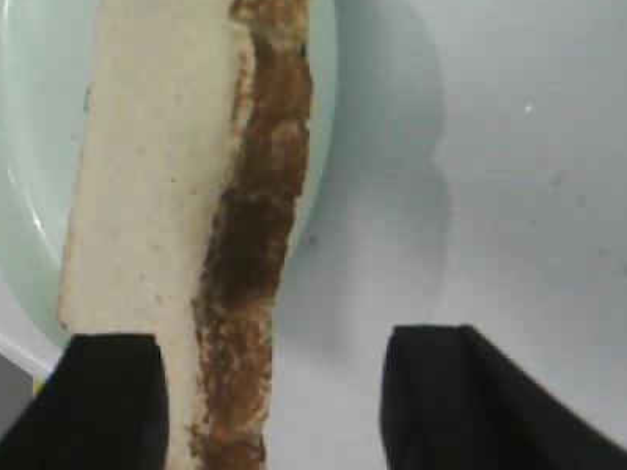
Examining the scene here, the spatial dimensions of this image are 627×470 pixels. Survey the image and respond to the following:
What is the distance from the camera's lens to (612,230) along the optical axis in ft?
0.49

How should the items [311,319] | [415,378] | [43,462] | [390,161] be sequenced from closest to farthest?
1. [43,462]
2. [415,378]
3. [390,161]
4. [311,319]

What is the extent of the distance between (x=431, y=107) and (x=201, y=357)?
0.07m

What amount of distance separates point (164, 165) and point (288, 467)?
94mm

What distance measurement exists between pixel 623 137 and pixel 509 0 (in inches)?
1.40

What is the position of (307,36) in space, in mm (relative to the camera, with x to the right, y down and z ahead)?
(-1, -39, 149)

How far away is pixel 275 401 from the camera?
214 mm

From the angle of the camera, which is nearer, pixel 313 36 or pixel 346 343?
pixel 313 36

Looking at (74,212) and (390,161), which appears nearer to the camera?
(390,161)

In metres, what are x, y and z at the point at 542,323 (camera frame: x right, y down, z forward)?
(0.045, 0.017, 0.161)

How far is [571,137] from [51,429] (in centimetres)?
11.1

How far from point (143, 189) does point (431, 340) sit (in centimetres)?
8.8

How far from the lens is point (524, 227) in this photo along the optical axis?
0.16 meters

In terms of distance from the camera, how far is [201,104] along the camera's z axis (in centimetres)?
15.3

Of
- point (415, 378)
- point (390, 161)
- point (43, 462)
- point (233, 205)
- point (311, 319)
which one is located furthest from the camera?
point (311, 319)

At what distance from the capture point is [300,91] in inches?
5.80

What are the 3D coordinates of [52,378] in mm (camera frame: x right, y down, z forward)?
(-33, 18, 97)

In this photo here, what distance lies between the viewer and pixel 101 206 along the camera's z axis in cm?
19.6

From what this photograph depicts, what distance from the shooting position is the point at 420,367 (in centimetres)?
10.4

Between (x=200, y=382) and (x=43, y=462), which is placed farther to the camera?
(x=200, y=382)

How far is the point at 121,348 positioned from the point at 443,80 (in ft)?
0.32

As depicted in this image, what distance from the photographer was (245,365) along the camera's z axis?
0.516 feet

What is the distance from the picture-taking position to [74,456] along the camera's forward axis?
8.3cm
